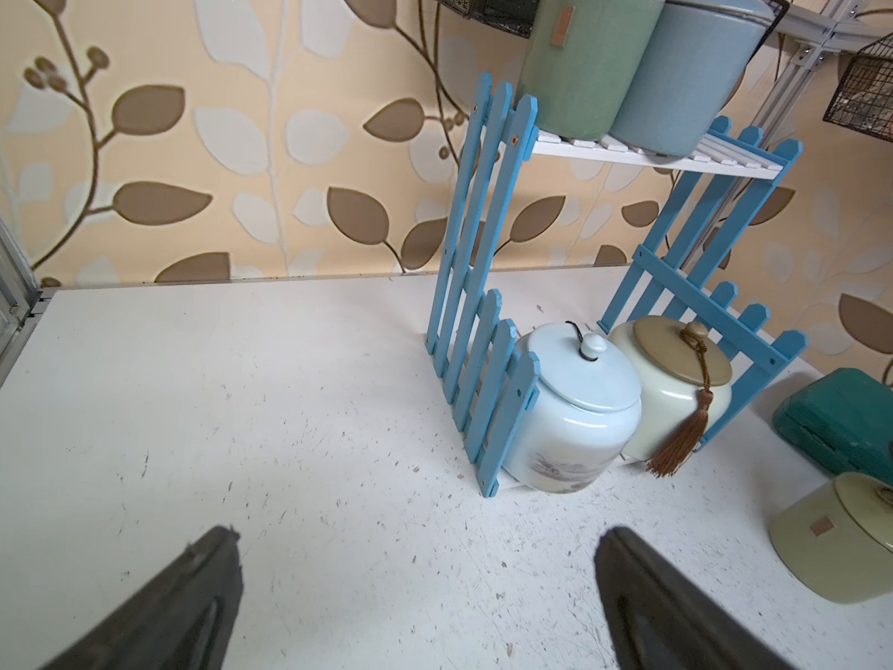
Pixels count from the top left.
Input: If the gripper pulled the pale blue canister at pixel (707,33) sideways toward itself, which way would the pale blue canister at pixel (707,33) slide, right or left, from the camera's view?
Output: Left.
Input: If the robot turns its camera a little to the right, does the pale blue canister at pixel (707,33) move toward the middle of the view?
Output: Yes.
